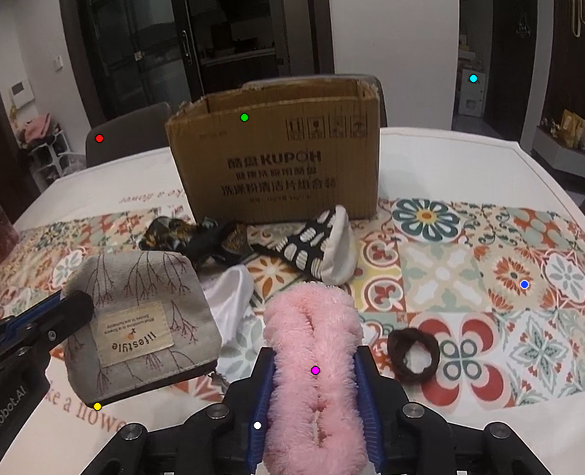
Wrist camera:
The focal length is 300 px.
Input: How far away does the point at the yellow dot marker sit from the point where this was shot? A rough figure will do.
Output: ~123 millimetres
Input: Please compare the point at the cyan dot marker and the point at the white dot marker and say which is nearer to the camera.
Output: the point at the white dot marker
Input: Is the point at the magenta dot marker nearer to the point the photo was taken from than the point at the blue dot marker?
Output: yep
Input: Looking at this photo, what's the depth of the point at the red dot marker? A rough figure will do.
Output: ~758 millimetres
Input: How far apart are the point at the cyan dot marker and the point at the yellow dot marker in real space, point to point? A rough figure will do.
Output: ~3799 millimetres
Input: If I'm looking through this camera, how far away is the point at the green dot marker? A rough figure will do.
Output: ~281 millimetres
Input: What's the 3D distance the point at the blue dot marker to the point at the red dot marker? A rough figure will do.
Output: ~1077 millimetres
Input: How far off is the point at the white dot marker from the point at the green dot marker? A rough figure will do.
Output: ~276 millimetres
